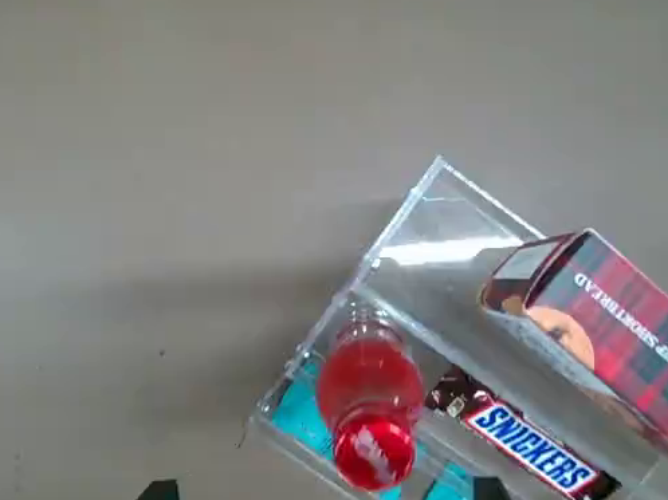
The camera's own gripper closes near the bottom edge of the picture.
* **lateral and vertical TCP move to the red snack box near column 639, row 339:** 4 inches right, 1 inch up
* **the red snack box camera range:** 8 inches
